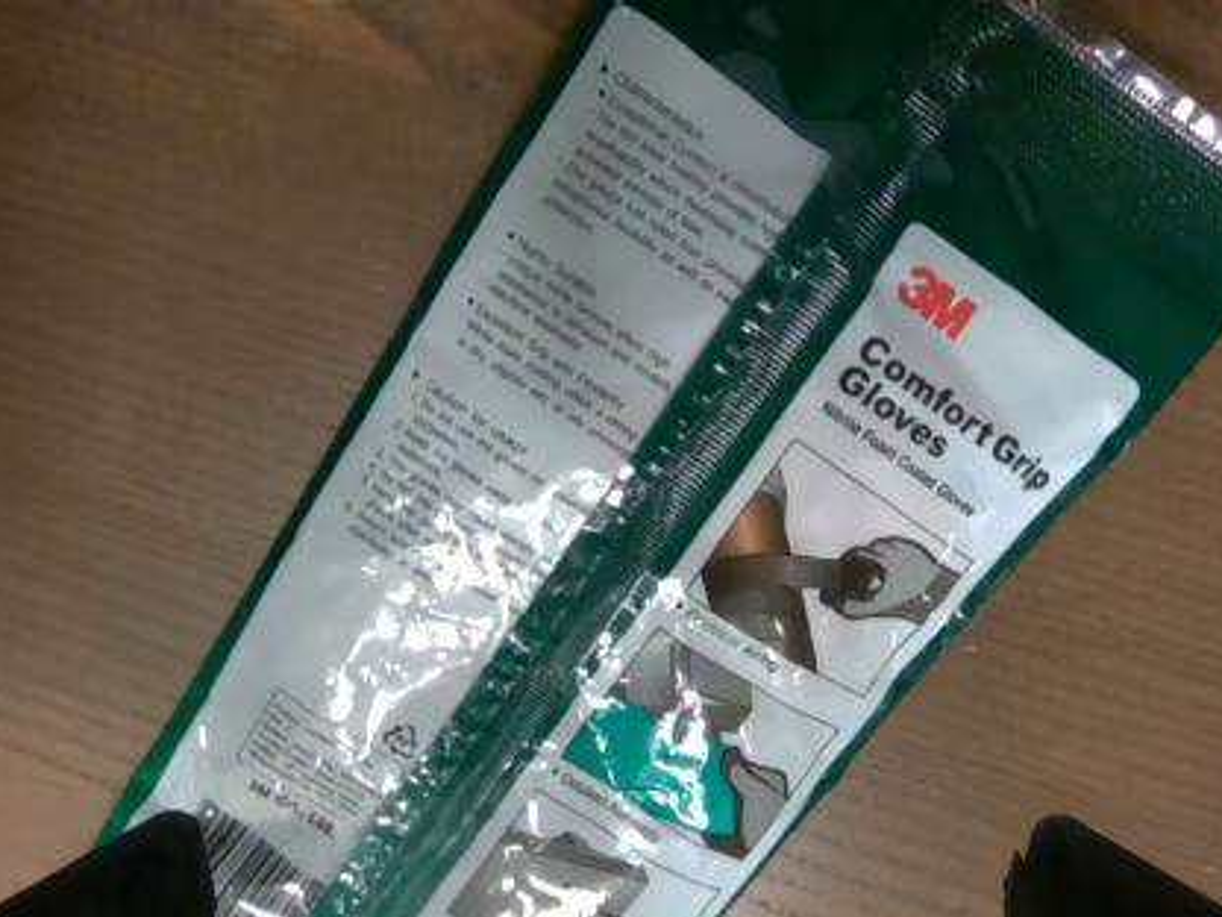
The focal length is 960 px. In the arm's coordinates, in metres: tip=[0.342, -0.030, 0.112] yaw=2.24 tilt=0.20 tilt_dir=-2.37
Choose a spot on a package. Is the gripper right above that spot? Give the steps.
Package: at (862, 251)
Where the gripper would land: (610, 548)
Gap right in the picture: about 0.049 m
Gap up in the picture: about 0.063 m
Picture right, in the arm's axes = (cos(yaw), sin(yaw)) = (cos(2.24), sin(2.24)) = (-0.620, 0.784)
Picture up, in the arm's axes = (-sin(yaw), cos(yaw)) = (-0.784, -0.620)
Move = gap right * picture right + gap up * picture up = 0.049 * (-0.620, 0.784) + 0.063 * (-0.784, -0.620) = (-0.080, -0.001) m
New position = tip + move = (0.342, -0.030) + (-0.080, -0.001) = (0.262, -0.031) m
Distance to move = sqrt((-0.080)^2 + (-0.001)^2) = 0.080 m
Lined up (within 0.02 m)? 0.080 >= 0.02, so no
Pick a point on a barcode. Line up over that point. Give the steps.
Barcode: at (265, 892)
Where the gripper would land: (610, 548)
Gap right in the picture: about -0.087 m
Gap up in the picture: about -0.093 m
Picture right, in the arm's axes = (cos(yaw), sin(yaw)) = (cos(2.24), sin(2.24)) = (-0.620, 0.784)
Picture up, in the arm's axes = (-sin(yaw), cos(yaw)) = (-0.784, -0.620)
Move = gap right * picture right + gap up * picture up = -0.087 * (-0.620, 0.784) + (-0.093) * (-0.784, -0.620) = (0.127, -0.011) m
New position = tip + move = (0.342, -0.030) + (0.127, -0.011) = (0.469, -0.041) m
Distance to move = sqrt(0.127^2 + (-0.011)^2) = 0.127 m
Already lined up (within 0.02 m)? 0.127 >= 0.02, so no
